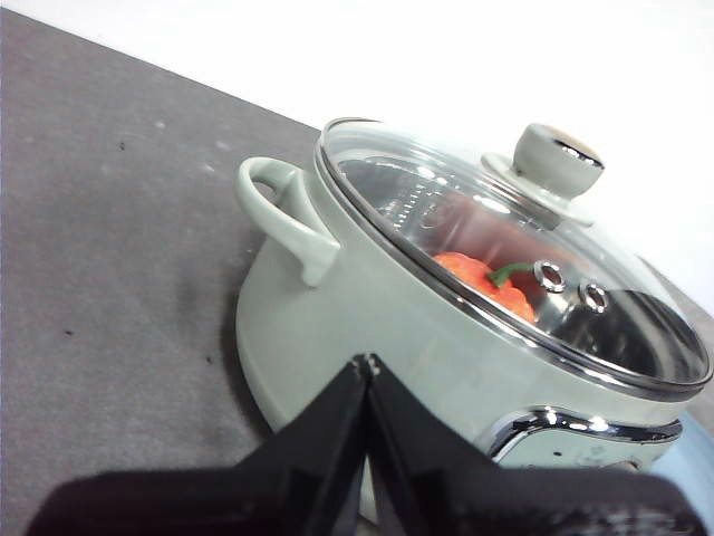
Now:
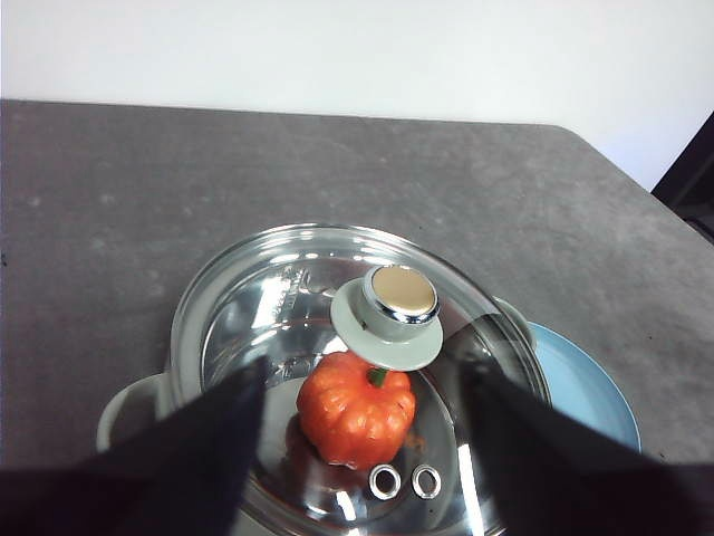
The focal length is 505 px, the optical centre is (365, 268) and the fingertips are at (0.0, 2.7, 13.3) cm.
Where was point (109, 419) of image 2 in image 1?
[250, 173]
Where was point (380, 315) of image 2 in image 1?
[551, 148]
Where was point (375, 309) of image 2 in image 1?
[545, 143]
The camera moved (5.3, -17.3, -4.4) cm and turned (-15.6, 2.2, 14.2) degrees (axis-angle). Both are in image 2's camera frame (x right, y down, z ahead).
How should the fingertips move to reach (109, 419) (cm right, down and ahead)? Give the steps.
In image 1: (250, 173)
Lens distortion: small
Corrected for the turn = (250, 173) rotated by (15.6, -2.2, -14.2) degrees = (179, 57)
Disparity in y = 57 - 419 = -362 px
Pixels from centre = 57 - 268 = -211 px
Depth = (focal length * move down - pixels from centre * move ahead) / disparity = (505 * (-17.3) - (-211) * (-4.4)) / (-362) = (-8736.5 - 928.4) / (-362) = -9664.9 / (-362) = 26.7 cm
Right of the camera: about -13.4 cm
Down from the camera: about 7.9 cm
Offset = (right, down, depth) - fingertips = (-13.4, 7.9, 26.7) - (0.0, 2.7, 13.3) = (-13.4, 5.2, 13.4) cm
Between the fingers? no
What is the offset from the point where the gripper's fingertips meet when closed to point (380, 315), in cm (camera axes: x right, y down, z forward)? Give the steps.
In image 1: (551, 148)
Lens distortion: small
Corrected for the turn = (551, 148) rotated by (15.6, -2.2, -14.2) degrees = (494, -54)
Disparity in y = -54 - 315 = -369 px
Pixels from centre = -54 - 268 = -322 px
Depth = (focal length * move down - pixels from centre * move ahead) / disparity = (505 * (-17.3) - (-322) * (-4.4)) / (-369) = (-8736.5 - 1416.8) / (-369) = -10153.3 / (-369) = 27.5 cm
Right of the camera = (x - centre x) * depth / focal length = (380 - 365) * 27.5 / 505 = 0.8 cm
Down from the camera = (y - centre y) * depth / focal length = (315 - 268) * 27.5 / 505 = 2.6 cm
Offset = (right, down, depth) - fingertips = (0.8, 2.6, 27.5) - (0.0, 2.7, 13.3) = (0.8, -0.1, 14.2) cm
Between the fingers? no
